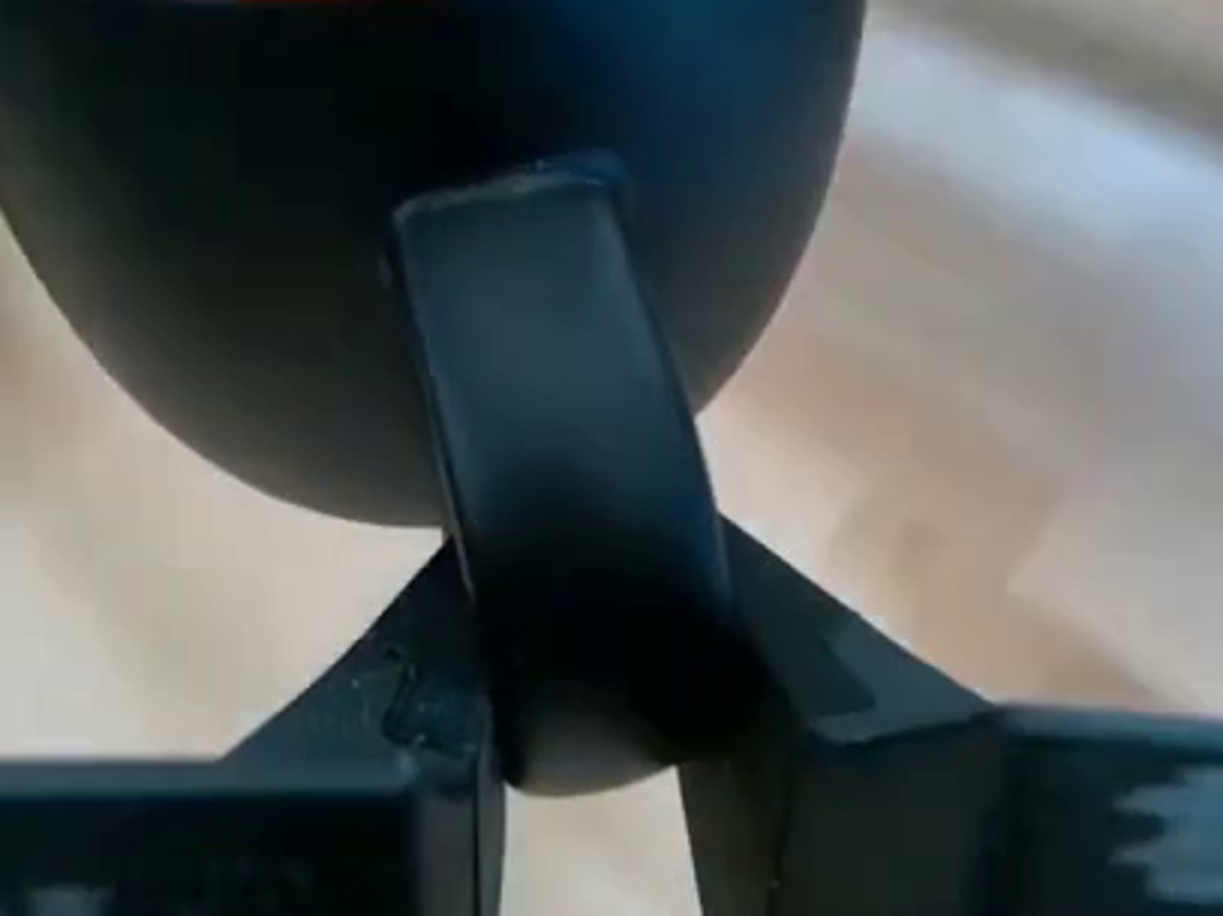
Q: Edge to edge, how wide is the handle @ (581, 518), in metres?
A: 0.019 metres
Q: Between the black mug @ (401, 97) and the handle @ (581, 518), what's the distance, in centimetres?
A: 3.4 centimetres
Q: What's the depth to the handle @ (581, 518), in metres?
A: 0.069 metres
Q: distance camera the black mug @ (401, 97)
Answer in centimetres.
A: 7.3 centimetres
